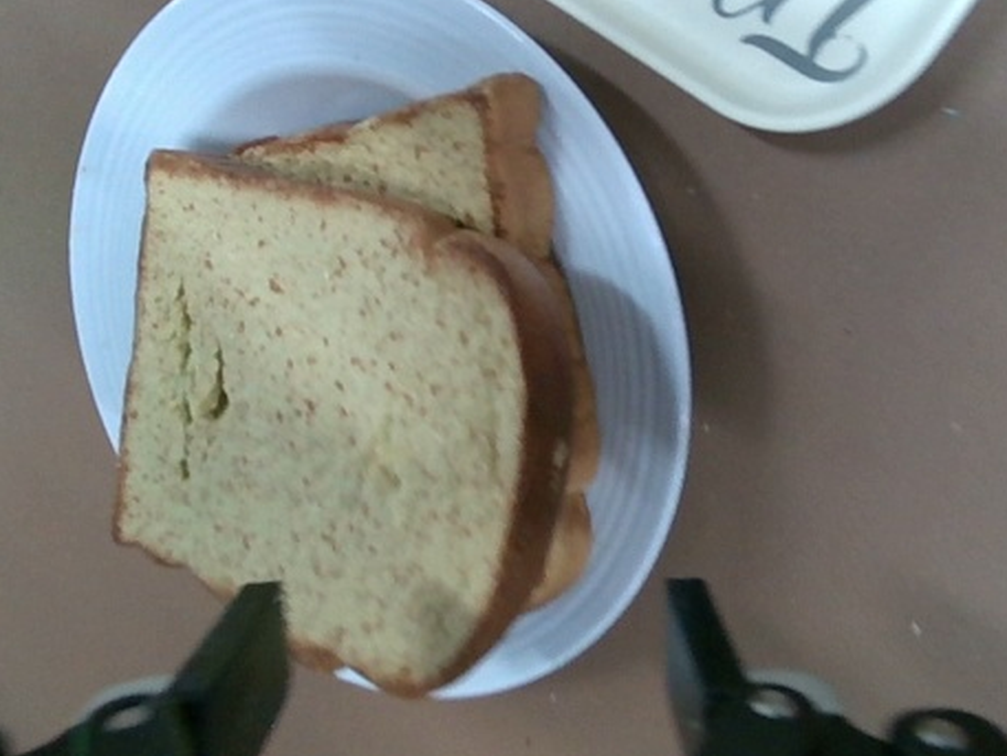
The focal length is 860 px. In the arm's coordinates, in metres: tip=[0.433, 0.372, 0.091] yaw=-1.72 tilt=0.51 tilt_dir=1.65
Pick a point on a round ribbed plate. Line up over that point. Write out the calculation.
Round ribbed plate: pixel (309, 31)
Spot straight below the gripper: (487, 596)
Error right in the image: about -0.085 m
Error up in the image: about 0.115 m
Image right, in the arm's axes = (cos(yaw), sin(yaw)) = (cos(-1.72), sin(-1.72)) = (-0.149, -0.989)
Image up, in the arm's axes = (-sin(yaw), cos(yaw)) = (0.989, -0.149)
Move = error right * image right + error up * image up = -0.085 * (-0.149, -0.989) + 0.115 * (0.989, -0.149) = (0.126, 0.067) m
Goal = tip + move = (0.433, 0.372) + (0.126, 0.067) = (0.559, 0.439) m
Distance to move = sqrt(0.126^2 + 0.067^2) = 0.143 m
Lined up before the move (within 0.02 m)? 0.143 >= 0.02, so no
